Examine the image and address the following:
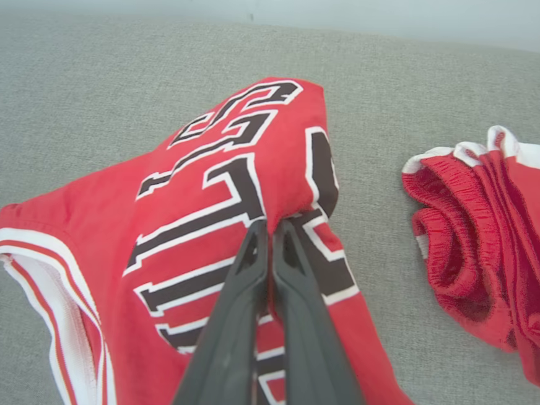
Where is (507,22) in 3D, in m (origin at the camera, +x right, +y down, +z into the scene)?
(0.316, -0.239, 0.378)

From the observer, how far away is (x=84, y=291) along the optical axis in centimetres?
17.6

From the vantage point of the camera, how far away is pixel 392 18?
41.0 cm

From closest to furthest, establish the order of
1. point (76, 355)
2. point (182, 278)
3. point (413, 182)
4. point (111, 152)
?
point (182, 278) < point (76, 355) < point (413, 182) < point (111, 152)

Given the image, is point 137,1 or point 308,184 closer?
point 308,184

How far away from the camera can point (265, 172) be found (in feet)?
0.333

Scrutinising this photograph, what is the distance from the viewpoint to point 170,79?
28.4 centimetres

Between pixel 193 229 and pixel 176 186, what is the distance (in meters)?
0.021

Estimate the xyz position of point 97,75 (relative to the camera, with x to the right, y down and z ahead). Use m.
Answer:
(-0.165, -0.121, 0.290)

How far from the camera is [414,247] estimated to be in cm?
21.3

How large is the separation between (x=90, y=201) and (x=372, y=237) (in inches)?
7.25

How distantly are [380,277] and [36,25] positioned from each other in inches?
17.35

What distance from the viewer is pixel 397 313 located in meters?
0.199

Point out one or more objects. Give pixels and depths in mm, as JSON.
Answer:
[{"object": "red jersey", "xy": [88, 222], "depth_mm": 175}]

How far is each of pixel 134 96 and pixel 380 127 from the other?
0.221 meters

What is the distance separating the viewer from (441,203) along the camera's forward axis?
198mm

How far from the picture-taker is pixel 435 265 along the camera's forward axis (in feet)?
0.623

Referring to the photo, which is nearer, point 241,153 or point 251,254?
point 251,254
